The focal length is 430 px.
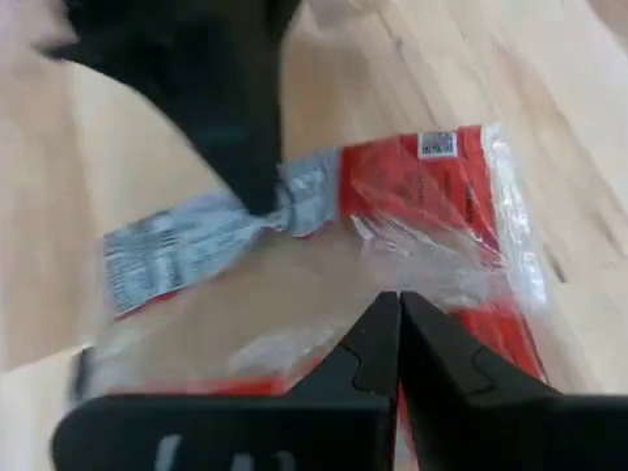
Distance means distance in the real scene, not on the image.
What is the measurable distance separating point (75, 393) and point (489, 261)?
17.5 centimetres

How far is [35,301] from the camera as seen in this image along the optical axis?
0.196 meters

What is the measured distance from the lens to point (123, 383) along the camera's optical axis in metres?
0.177

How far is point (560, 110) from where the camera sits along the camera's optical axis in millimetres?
200

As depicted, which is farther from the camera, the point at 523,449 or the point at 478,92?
the point at 478,92

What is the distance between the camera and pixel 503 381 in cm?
6.0

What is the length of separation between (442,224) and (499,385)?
11.9 centimetres

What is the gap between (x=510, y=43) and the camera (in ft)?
0.719

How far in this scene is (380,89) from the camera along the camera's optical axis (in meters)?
0.215

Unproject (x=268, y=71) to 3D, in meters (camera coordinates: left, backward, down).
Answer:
(0.015, -0.149, -0.057)

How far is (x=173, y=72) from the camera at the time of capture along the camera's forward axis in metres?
0.136

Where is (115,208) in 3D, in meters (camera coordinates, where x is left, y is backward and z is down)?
(0.092, -0.209, -0.013)

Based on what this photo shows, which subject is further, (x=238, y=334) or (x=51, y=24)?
(x=51, y=24)

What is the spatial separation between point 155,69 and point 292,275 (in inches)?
3.58

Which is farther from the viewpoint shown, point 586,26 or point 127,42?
point 586,26

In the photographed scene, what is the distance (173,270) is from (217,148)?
6.6 cm

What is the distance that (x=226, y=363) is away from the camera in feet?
0.563
